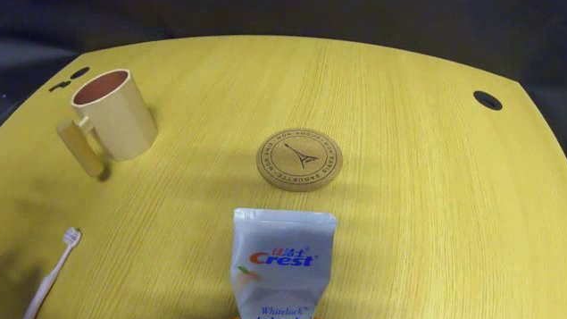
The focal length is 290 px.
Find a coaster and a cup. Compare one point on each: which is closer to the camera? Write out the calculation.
Coaster: pixel (301, 156), depth: about 30.7 cm
Cup: pixel (114, 116), depth: about 26.1 cm
Comparison: 26.1 < 30.7
Closer: cup
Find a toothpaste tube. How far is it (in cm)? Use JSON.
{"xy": [265, 265], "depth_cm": 13.0}
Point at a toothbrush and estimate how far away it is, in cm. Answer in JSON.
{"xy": [70, 239], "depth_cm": 25.0}
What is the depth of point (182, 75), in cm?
43.2
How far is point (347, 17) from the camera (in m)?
0.408
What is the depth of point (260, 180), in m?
0.292
